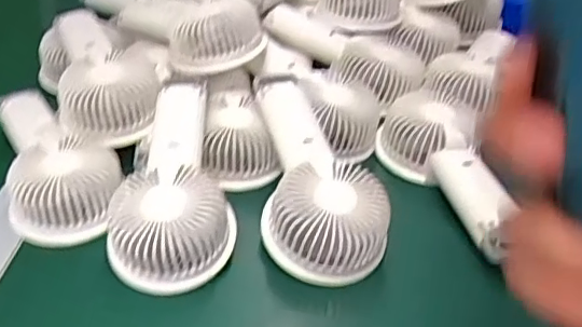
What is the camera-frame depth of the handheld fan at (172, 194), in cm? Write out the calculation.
Opposite edges: (161, 90), (205, 283)
Actual size across the view ≈ 14.7 cm
Apparent size = √((205 - 161)² + (283 - 90)²) = 198 px
Focal length ≈ 620 px
Depth = focal length · actual size / apparent size = 620 · 14.7 / 198 = 46.0 cm
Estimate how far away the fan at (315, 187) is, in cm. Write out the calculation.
Opposite edges: (293, 75), (301, 280)
Actual size across the view ≈ 15.8 cm
Apparent size = √((301 - 293)² + (280 - 75)²) = 205 px
Depth = focal length · actual size / apparent size = 620 · 15.8 / 205 = 47.8 cm
